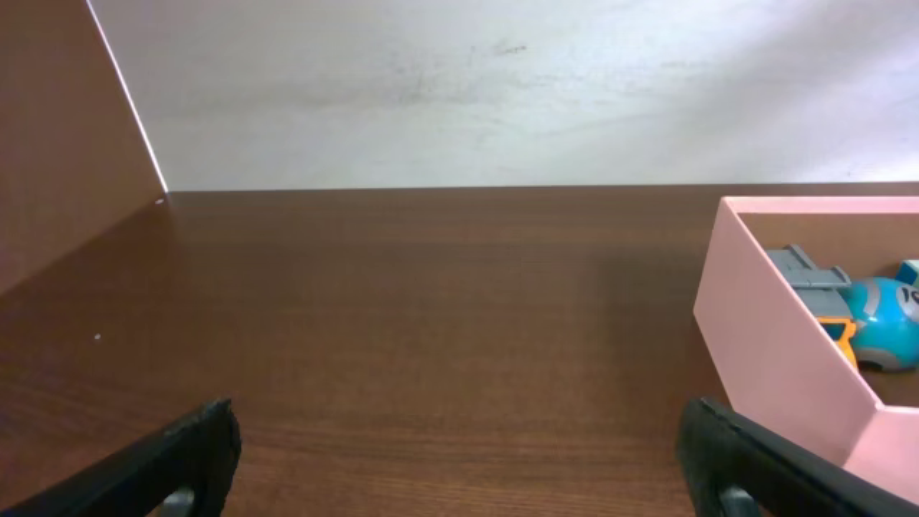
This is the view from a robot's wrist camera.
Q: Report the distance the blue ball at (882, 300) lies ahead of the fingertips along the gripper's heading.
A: approximately 17.7 cm
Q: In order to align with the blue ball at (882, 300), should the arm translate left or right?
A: right
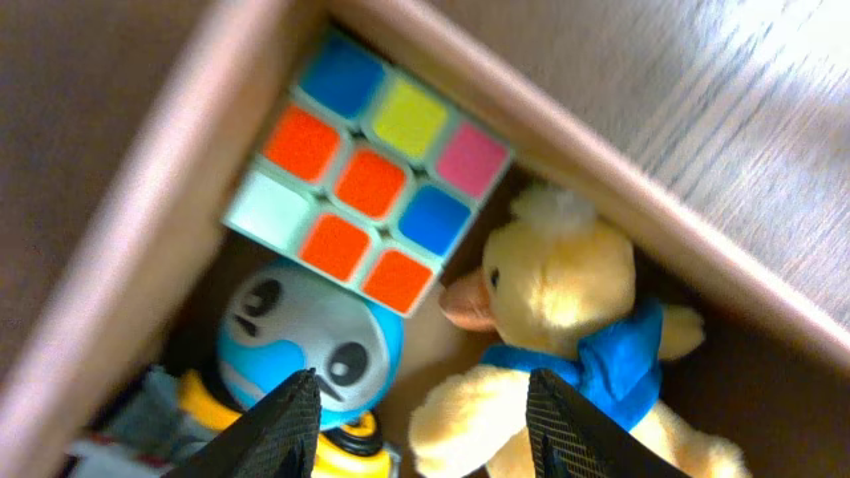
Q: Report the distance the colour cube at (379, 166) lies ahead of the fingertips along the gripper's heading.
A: approximately 3.7 cm
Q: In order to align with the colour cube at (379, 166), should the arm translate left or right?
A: left
